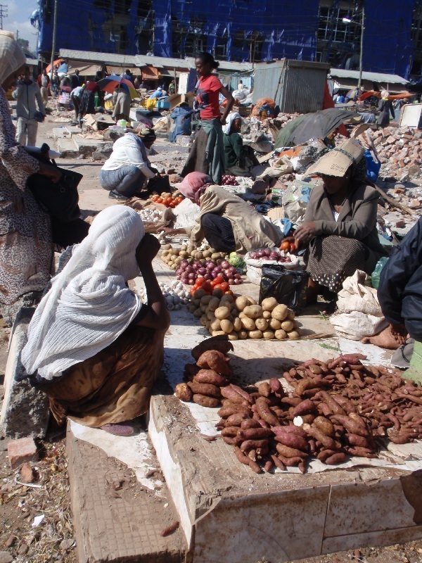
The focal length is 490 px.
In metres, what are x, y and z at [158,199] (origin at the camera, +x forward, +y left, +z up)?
(8.28, 0.88, 1.37)

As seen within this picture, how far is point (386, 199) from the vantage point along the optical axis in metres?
9.86

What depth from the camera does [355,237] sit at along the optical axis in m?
4.40

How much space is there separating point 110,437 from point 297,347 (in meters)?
1.55

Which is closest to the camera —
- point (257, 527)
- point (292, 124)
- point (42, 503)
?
point (257, 527)

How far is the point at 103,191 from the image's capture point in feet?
30.5

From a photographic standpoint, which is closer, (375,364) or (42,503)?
(42,503)

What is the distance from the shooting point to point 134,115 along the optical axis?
67.6ft

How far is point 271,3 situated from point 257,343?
45666 mm

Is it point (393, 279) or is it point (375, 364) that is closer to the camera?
point (393, 279)

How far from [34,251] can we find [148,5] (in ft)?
151

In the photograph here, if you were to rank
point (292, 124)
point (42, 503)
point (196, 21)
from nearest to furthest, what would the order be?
point (42, 503) < point (292, 124) < point (196, 21)

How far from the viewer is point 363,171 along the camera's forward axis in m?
4.46

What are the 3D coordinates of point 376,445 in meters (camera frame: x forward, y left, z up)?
(2.49, -0.83, -0.82)

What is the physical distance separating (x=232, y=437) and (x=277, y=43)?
154 ft

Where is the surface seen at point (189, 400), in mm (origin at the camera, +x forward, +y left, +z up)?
(2779, 121, -666)

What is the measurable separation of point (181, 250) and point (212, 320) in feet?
6.54

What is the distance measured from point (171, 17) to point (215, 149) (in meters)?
39.0

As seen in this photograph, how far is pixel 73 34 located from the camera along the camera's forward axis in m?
40.9

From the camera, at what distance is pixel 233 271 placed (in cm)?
521

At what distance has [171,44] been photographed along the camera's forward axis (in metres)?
42.5

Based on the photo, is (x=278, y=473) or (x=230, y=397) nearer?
(x=278, y=473)

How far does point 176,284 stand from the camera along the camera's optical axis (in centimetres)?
483
